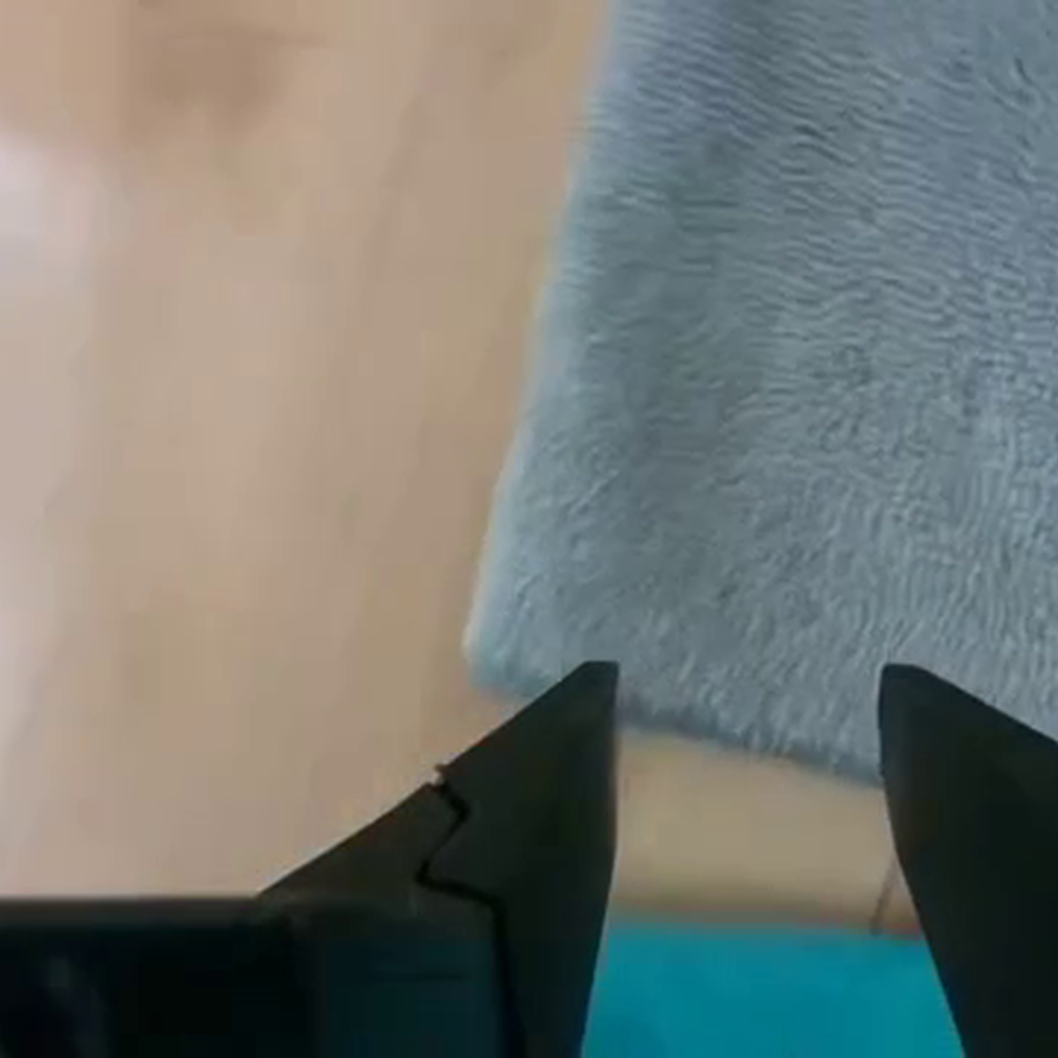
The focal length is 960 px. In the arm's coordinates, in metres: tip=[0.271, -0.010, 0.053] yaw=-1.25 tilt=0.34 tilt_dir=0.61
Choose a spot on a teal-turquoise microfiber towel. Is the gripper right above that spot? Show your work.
Teal-turquoise microfiber towel: pixel (736, 988)
Spot straight below the gripper: (756, 642)
Offset right in the image ~ -0.002 m
Offset up in the image ~ -0.061 m
Image right, in the arm's axes = (cos(yaw), sin(yaw)) = (cos(-1.25), sin(-1.25)) = (0.315, -0.949)
Image up, in the arm's axes = (-sin(yaw), cos(yaw)) = (0.949, 0.315)
Move = offset right * image right + offset up * image up = -0.002 * (0.315, -0.949) + (-0.061) * (0.949, 0.315) = (-0.059, -0.017) m
Target = tip + move = (0.271, -0.010) + (-0.059, -0.017) = (0.212, -0.027) m
Length of the move = sqrt((-0.059)**2 + (-0.017)**2) = 0.061 m
Lined up (within 0.02 m)? 0.061 >= 0.02, so no
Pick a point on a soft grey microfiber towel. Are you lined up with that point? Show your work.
Soft grey microfiber towel: pixel (1056, 298)
Spot straight below the gripper: (756, 642)
Offset right in the image ~ 0.048 m
Offset up in the image ~ 0.056 m
Image right, in the arm's axes = (cos(yaw), sin(yaw)) = (cos(-1.25), sin(-1.25)) = (0.315, -0.949)
Image up, in the arm's axes = (-sin(yaw), cos(yaw)) = (0.949, 0.315)
Move = offset right * image right + offset up * image up = 0.048 * (0.315, -0.949) + 0.056 * (0.949, 0.315) = (0.068, -0.028) m
Target = tip + move = (0.271, -0.010) + (0.068, -0.028) = (0.339, -0.038) m
Length of the move = sqrt(0.068**2 + (-0.028)**2) = 0.074 m
Lined up (within 0.02 m)? 0.074 >= 0.02, so no
